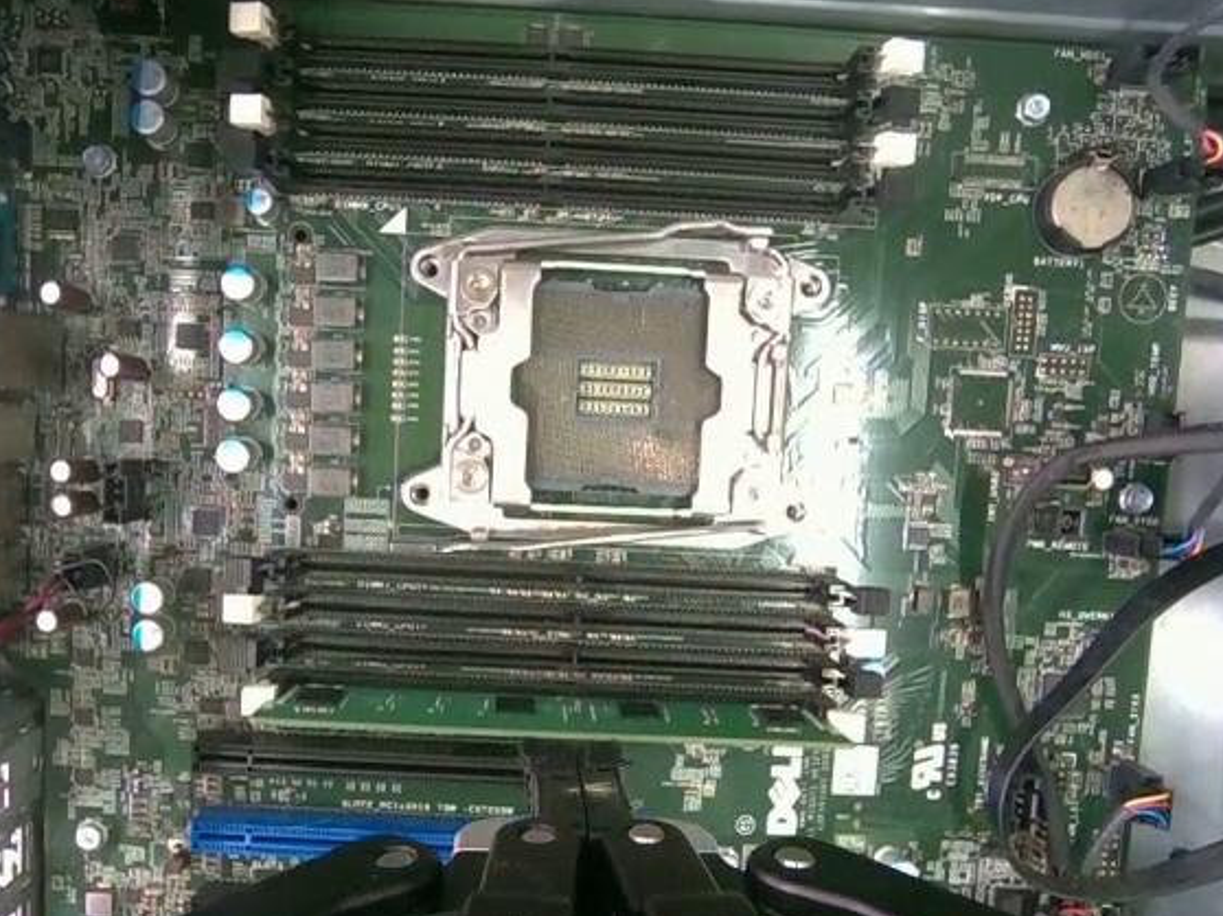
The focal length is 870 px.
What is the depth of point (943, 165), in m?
0.21
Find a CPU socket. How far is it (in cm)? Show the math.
Pixel: (616, 371)
Opposite edges: (442, 375), (784, 386)
Span in pixels = √((784 - 442)² + (386 - 375)²) = 342 px
Physical span ≈ 8.4 cm
Distance = focal length × physical span / span in pixels = 870 × 8.4 / 342 = 21.4 cm
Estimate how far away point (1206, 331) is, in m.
0.23
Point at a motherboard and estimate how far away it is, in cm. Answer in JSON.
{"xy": [529, 375], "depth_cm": 21.2}
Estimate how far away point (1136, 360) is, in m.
0.22
